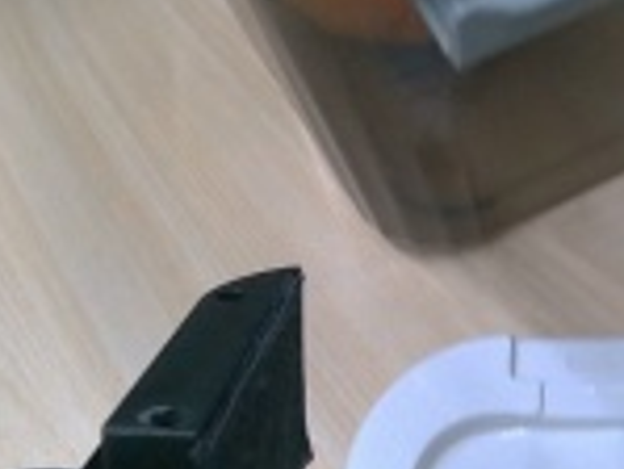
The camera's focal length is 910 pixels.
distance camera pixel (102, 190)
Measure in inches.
~12.1 in
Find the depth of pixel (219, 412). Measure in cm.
~7.5 cm
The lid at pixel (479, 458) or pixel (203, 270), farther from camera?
pixel (203, 270)
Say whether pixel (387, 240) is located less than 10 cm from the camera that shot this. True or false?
false
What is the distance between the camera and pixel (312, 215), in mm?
~275 mm
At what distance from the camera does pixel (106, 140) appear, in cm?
~32.3 cm
